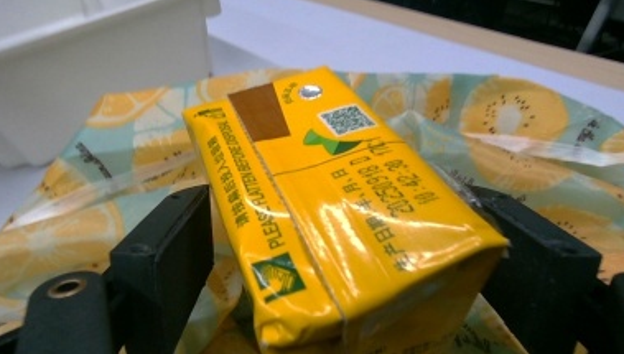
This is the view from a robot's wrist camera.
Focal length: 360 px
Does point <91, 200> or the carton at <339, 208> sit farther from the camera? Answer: point <91, 200>
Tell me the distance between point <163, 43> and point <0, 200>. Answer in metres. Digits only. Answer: 0.149
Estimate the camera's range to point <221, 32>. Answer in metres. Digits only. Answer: 0.386
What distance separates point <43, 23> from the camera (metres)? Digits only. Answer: 0.423
